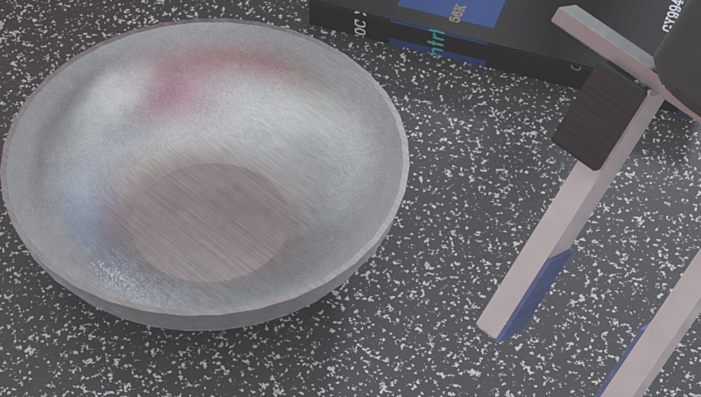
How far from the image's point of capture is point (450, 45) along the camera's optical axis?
3.138 feet

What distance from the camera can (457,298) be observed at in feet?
2.792

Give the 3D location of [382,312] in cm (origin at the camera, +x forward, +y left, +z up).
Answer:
(84.5, -1.5, -5.5)

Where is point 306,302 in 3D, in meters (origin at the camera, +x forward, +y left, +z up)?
(0.795, 0.020, -0.047)

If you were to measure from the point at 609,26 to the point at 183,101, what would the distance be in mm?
237

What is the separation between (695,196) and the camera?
2.946ft

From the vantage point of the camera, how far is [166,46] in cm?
90.9

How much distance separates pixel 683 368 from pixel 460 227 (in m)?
0.134

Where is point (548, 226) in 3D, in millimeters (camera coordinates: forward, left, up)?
(592, -67, -9)

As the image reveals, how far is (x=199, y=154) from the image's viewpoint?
0.907m

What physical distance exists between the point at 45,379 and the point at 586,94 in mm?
346

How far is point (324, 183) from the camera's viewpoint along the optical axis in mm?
888

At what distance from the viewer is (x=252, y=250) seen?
0.864 meters

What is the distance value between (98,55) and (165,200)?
3.23 inches

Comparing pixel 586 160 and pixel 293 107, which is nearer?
pixel 586 160

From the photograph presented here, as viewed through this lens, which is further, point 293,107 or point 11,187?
point 293,107

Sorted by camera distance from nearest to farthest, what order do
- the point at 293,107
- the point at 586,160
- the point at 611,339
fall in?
1. the point at 586,160
2. the point at 611,339
3. the point at 293,107

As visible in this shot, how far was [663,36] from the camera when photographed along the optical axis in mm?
952

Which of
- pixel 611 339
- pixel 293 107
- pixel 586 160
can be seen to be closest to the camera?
pixel 586 160

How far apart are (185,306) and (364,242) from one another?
0.091 m

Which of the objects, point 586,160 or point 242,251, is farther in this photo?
point 242,251

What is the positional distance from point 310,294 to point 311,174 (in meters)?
0.118

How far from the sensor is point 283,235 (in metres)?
0.871
